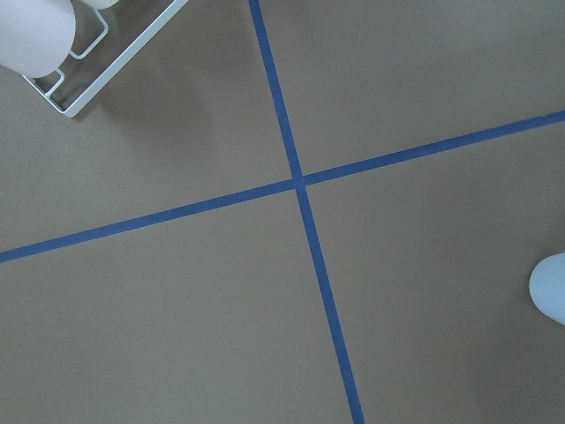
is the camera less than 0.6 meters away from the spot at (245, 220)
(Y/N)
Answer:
Y
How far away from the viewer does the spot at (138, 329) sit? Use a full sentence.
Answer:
The distance between the lens and the spot at (138, 329) is 0.387 meters.
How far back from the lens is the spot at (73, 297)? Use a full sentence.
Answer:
The camera is separated from the spot at (73, 297) by 0.394 meters.
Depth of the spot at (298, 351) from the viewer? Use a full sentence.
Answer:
The picture puts the spot at (298, 351) at a depth of 0.375 meters.
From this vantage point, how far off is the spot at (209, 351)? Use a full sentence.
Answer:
The distance from the camera to the spot at (209, 351) comes out to 0.381 meters.
